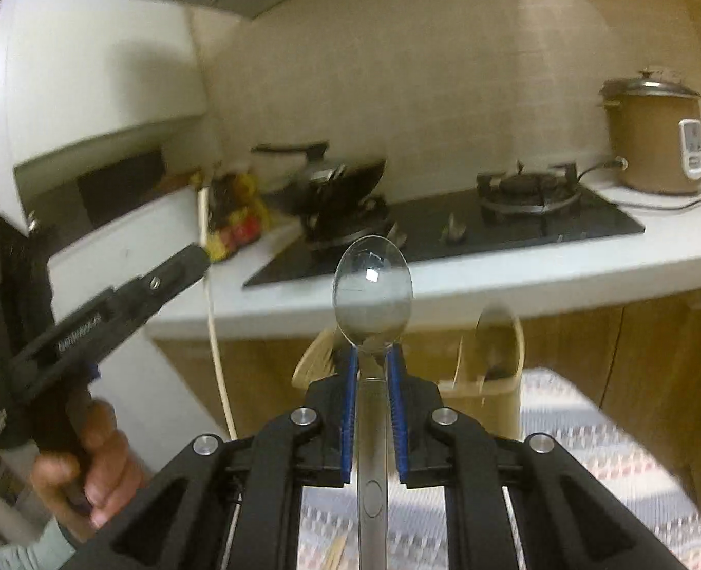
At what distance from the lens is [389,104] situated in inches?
31.47

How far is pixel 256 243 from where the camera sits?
962 millimetres

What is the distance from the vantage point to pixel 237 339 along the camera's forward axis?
1.892 ft

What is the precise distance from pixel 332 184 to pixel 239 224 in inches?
18.54

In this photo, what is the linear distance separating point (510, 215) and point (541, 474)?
1.764 ft

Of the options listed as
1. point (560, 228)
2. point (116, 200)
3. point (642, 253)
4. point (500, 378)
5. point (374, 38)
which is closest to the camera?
point (500, 378)

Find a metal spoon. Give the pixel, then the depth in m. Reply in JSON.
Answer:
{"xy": [373, 288], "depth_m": 0.143}

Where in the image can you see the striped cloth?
(640,478)

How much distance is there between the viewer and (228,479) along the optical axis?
0.221 ft

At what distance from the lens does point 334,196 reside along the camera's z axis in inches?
23.65

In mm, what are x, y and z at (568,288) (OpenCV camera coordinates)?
(257, 5, 311)

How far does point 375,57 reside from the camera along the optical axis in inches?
29.03

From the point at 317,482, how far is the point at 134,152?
1290 mm

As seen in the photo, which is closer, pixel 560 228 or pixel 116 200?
pixel 560 228

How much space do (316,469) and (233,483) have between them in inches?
0.95

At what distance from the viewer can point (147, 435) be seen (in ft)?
2.068

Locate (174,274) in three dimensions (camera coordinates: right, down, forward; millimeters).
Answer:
(-99, -5, 158)

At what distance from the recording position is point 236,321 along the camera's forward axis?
1.726ft

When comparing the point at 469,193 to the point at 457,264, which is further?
the point at 469,193
